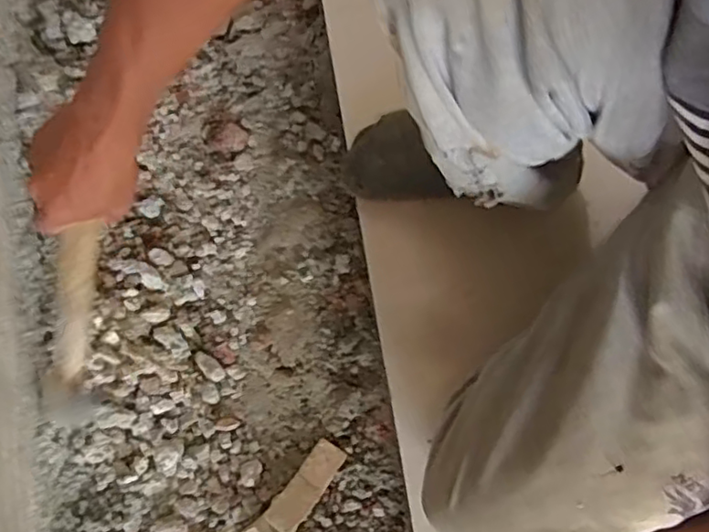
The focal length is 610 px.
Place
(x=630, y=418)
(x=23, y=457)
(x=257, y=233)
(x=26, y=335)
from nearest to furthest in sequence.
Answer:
(x=630, y=418)
(x=23, y=457)
(x=26, y=335)
(x=257, y=233)

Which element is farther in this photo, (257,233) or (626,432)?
(257,233)

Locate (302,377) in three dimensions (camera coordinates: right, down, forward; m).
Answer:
(-0.055, 0.118, 0.642)

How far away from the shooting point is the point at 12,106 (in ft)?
2.085

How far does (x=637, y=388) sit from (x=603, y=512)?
0.308ft

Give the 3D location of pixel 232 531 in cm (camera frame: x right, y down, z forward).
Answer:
(-12.2, 26.6, 59.8)

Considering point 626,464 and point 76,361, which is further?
point 76,361

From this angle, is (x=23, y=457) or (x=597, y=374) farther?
(x=23, y=457)

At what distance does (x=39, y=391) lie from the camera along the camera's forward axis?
570mm

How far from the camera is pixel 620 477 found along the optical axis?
1.413 feet

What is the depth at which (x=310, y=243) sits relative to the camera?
26.37 inches

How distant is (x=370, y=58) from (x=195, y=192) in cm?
24.4

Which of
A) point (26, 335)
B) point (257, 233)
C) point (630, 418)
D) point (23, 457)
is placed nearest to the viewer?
point (630, 418)

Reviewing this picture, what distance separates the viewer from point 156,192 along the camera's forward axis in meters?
0.688

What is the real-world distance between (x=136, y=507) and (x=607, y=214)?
1.828 ft

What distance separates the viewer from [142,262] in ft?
2.112

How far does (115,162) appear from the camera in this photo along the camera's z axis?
0.474 m

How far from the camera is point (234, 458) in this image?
620mm

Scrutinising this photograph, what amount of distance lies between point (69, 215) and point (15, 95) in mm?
234

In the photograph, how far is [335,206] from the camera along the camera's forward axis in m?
0.682

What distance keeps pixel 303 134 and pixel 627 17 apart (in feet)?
1.575

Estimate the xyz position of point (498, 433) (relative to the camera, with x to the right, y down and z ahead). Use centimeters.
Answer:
(10.8, 12.7, 45.9)

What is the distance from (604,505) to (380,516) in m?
0.240
